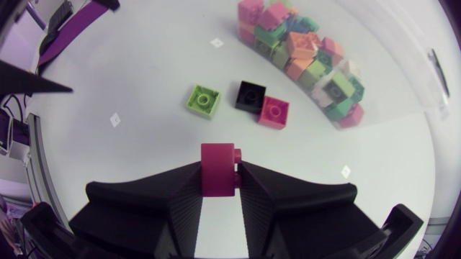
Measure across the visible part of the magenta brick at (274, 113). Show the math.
Physical size ≈ 3.3 cm
Endpoints: (261, 109), (287, 117)
Size in pixels = sqrt((287 - 261)^2 + (117 - 109)^2) = 27 px
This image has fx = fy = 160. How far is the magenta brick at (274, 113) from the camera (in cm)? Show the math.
Distance = focal length * physical size / size in pixels = 160 * 3.3 / 27 = 19.6 cm
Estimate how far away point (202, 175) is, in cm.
8.8
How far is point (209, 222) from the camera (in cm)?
16.7
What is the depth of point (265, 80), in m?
0.22
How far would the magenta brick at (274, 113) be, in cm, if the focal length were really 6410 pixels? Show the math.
Distance = focal length * physical size / size in pixels = 6410 * 3.3 / 27 = 783.4 cm
